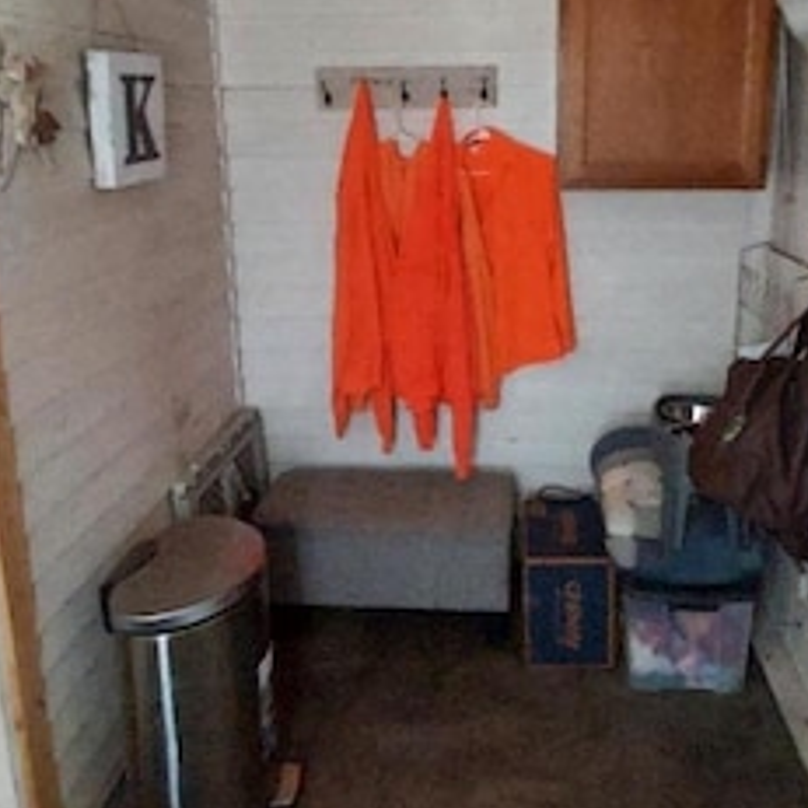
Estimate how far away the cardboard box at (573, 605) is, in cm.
265.8
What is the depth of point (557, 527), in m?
2.809
